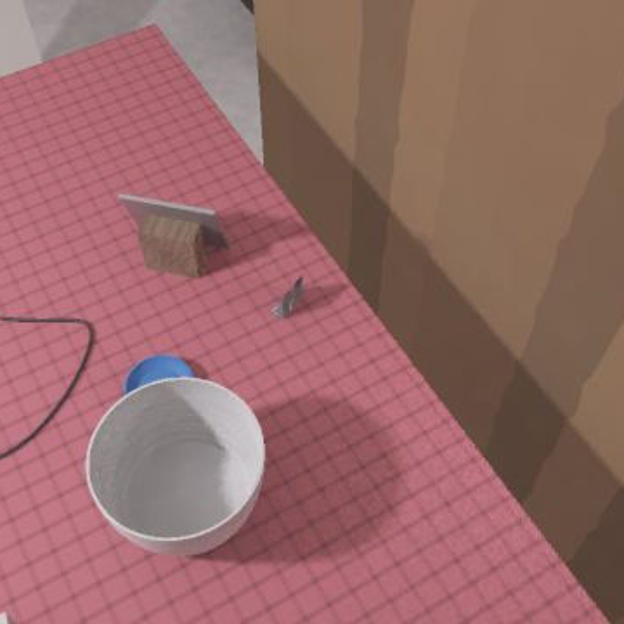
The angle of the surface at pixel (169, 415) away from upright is 13°.
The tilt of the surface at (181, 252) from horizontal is 90°.
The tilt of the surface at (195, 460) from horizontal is 0°.
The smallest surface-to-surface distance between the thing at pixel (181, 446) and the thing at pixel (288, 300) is 7 inches.
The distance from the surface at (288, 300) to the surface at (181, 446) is 9 inches.
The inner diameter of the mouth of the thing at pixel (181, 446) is 7 inches.
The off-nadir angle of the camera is 35°.
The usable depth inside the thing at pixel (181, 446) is 4 inches.
